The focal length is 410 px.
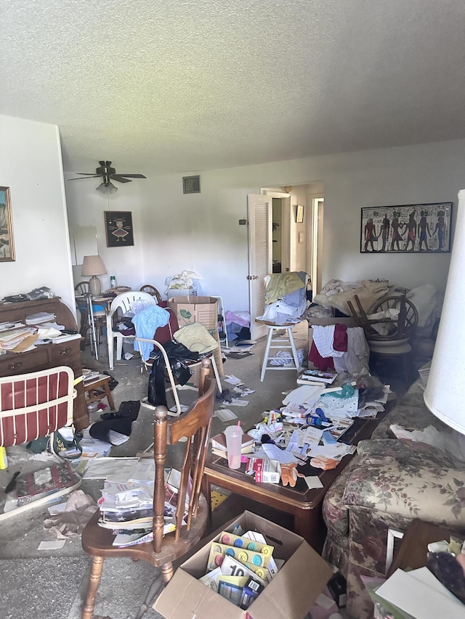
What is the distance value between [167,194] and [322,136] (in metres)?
3.04

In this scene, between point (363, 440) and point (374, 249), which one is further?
point (374, 249)

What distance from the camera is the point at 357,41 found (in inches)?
79.4

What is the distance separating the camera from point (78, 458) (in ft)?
9.10

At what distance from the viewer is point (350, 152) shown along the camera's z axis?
15.8 feet

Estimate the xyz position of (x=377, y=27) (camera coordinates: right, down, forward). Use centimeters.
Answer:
(67, -131, 189)

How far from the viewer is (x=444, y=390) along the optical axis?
765mm

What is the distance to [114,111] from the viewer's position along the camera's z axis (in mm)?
3072

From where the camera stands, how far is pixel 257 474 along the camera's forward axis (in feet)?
5.92

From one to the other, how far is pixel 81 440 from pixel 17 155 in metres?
2.25

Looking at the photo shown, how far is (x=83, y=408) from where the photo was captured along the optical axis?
314 centimetres

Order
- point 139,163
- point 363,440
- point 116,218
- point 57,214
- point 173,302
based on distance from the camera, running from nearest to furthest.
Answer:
point 363,440 < point 57,214 < point 173,302 < point 139,163 < point 116,218

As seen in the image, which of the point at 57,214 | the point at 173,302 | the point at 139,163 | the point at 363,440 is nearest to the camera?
the point at 363,440

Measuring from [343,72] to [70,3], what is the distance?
151 cm

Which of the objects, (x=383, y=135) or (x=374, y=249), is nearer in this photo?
(x=383, y=135)

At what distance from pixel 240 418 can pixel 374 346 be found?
151cm

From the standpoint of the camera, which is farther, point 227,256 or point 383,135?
point 227,256

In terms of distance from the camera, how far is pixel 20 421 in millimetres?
2160

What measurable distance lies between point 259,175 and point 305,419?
4.09m

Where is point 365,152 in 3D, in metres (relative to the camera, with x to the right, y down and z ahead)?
(1.54, -1.83, 4.76)

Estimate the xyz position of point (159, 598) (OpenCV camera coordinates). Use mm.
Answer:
(-240, 949, 1342)

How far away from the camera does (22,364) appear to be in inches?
108

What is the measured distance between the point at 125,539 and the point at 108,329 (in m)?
3.28
